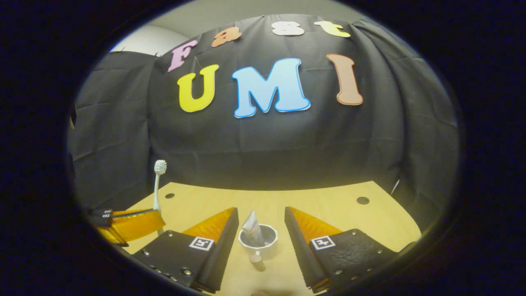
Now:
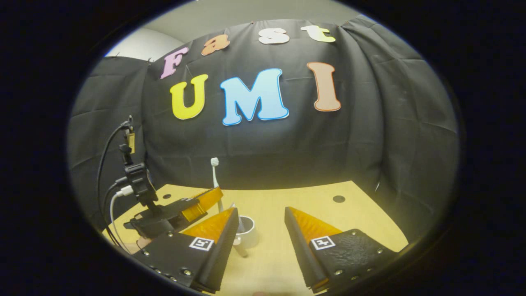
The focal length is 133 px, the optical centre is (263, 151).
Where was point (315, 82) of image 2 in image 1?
[336, 73]
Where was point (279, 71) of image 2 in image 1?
[298, 61]
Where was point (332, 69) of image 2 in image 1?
[351, 62]
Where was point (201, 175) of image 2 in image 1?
[209, 174]
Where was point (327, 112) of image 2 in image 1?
[349, 105]
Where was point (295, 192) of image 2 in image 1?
[315, 194]
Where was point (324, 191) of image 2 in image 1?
[347, 192]
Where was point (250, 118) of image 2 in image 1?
[265, 110]
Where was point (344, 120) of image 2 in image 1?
[366, 116]
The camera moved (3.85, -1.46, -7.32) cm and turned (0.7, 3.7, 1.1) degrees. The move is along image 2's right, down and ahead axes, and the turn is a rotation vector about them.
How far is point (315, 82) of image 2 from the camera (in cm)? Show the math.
Same point in image 1: (336, 73)
Lens distortion: too large to triangulate
Depth by eye ≈ 53.4 cm
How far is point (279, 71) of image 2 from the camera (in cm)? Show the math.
Same point in image 1: (298, 61)
Lens distortion: too large to triangulate
Depth by eye ≈ 56.7 cm
